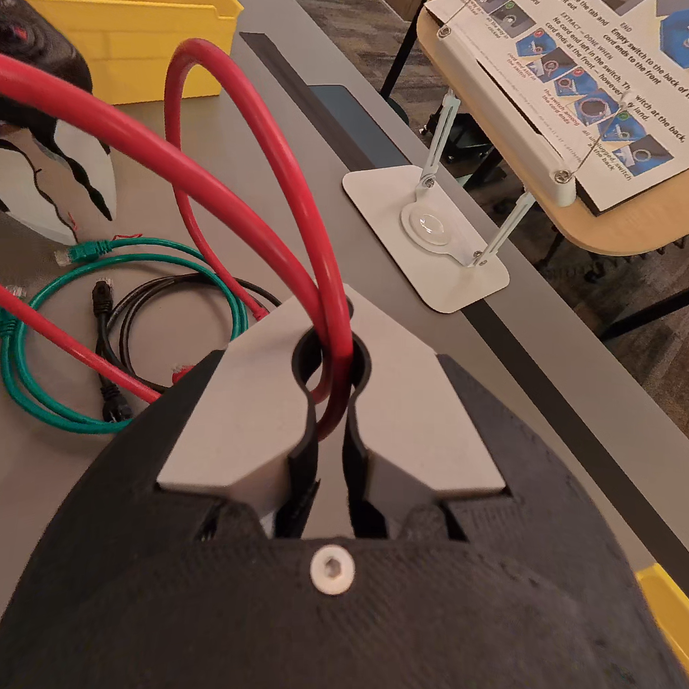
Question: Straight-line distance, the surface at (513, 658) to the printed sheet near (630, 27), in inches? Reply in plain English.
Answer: It's about 17.6 inches.

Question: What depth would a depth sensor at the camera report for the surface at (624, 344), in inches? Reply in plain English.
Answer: Roughly 72.8 inches.

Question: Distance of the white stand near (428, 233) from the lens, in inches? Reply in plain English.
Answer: Its depth is about 18.1 inches.

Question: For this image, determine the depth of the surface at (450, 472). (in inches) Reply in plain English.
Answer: The surface at (450, 472) sits about 2.7 inches away.

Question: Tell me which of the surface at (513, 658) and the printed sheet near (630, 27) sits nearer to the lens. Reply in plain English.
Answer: It looks like the surface at (513, 658) is nearer.

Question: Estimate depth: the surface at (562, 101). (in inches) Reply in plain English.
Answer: It's roughly 11.8 inches from the lens.

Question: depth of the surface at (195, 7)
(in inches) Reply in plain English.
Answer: Its depth is about 13.0 inches.

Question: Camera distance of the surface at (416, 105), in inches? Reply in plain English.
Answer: It's roughly 85.6 inches from the lens.

